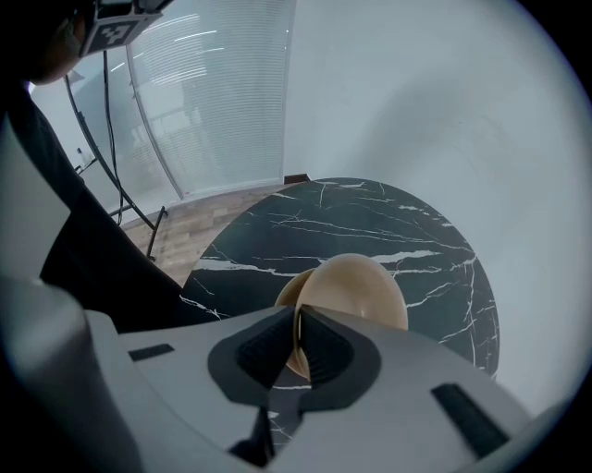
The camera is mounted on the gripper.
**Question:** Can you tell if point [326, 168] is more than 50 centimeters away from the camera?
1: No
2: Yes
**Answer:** 2

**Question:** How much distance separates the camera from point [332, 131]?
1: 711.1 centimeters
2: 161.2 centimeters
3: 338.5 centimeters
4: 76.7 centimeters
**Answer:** 4

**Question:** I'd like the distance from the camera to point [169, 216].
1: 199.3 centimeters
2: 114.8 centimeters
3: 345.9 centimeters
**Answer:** 2

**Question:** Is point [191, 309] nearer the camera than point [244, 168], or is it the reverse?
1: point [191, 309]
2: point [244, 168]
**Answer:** 1

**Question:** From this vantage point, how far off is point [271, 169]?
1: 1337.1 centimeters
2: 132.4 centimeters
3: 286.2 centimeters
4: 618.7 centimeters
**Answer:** 2

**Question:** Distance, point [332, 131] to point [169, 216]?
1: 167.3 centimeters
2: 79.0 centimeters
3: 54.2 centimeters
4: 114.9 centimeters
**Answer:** 1

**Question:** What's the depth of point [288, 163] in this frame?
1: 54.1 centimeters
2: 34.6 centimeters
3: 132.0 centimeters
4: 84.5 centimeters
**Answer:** 3

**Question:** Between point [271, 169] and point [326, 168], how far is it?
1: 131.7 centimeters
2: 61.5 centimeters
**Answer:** 2

